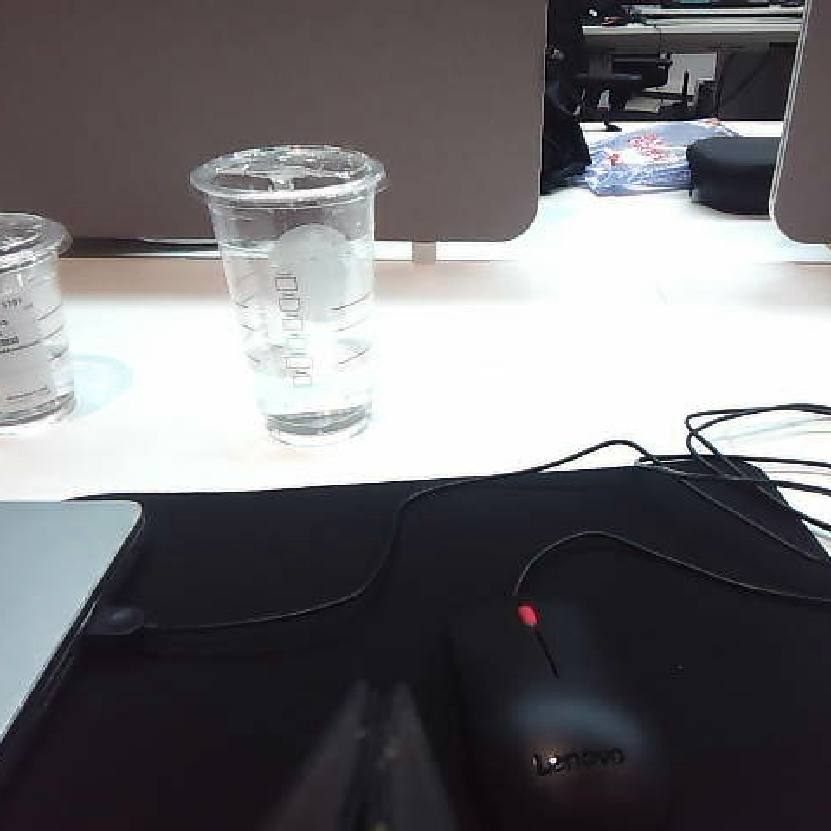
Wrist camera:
Depth-wise, along the approach, the black mouse located at (x=561, y=717) lies in front of the fingers by 4 inches.
Relative to the end effector, the black mouse located at (x=561, y=717) falls on the right.
